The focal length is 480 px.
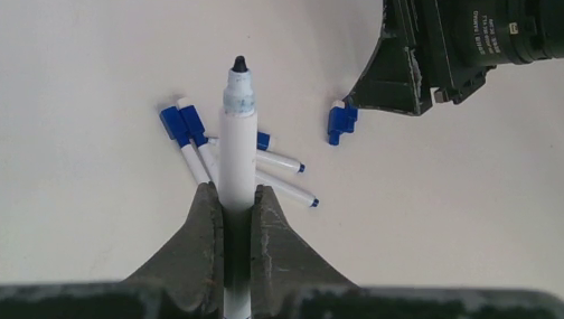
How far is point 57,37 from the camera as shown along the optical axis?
0.37m

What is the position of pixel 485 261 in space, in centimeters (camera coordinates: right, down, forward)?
(18.1, 9.1, 45.0)

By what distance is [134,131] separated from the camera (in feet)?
1.20

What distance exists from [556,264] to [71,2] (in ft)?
1.65

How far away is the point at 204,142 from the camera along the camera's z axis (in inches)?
14.76

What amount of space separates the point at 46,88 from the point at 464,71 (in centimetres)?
30.7

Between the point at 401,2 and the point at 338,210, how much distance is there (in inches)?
6.83

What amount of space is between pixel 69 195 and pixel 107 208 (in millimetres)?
28

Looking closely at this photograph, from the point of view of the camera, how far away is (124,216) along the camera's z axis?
1.125ft

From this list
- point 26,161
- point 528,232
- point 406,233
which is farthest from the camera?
point 528,232

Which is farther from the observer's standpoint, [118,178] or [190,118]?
[190,118]

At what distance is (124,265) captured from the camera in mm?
333

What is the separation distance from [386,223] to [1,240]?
0.981ft

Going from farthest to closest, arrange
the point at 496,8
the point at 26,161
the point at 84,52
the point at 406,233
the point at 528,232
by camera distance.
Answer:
the point at 528,232
the point at 406,233
the point at 84,52
the point at 26,161
the point at 496,8

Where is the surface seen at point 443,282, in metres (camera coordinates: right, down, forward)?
(0.137, 0.104, 0.426)

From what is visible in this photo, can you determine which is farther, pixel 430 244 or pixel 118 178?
pixel 430 244

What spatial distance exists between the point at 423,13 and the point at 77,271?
0.29 m

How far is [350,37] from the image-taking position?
1.570 ft

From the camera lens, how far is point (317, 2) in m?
0.48

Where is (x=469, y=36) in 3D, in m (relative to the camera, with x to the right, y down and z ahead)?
(0.122, -0.081, 0.319)

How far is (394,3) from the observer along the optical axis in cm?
33.4

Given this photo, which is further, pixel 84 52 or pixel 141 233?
pixel 84 52

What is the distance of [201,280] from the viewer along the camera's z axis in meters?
0.08
